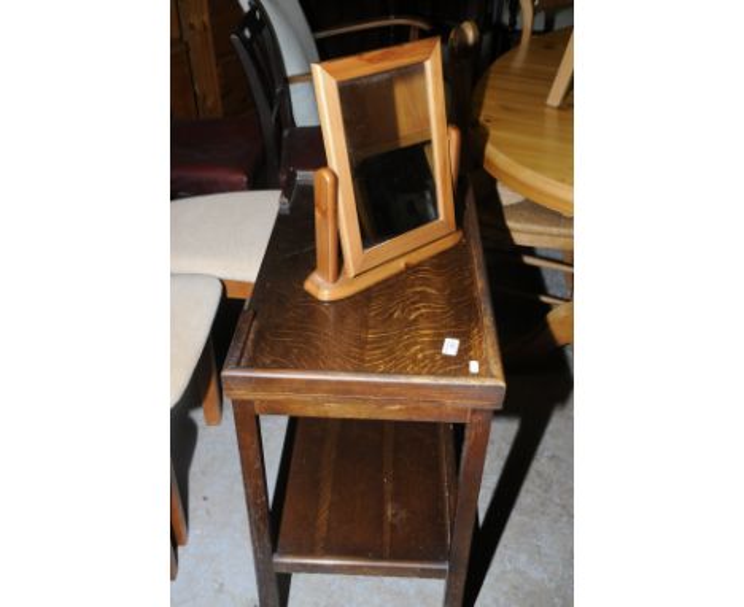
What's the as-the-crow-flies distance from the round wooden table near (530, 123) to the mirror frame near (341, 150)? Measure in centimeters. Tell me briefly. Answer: Estimated: 87cm.
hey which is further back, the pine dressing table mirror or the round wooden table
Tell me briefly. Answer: It would be the round wooden table.
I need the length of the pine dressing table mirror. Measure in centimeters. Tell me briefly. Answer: My estimate is 47cm.
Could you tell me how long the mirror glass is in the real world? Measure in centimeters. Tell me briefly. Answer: Approximately 31cm.
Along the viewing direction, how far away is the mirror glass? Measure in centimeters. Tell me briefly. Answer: About 171cm.
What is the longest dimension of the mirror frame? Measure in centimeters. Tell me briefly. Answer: It's 39cm long.
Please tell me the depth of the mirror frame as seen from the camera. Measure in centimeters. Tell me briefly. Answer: That's 161cm.
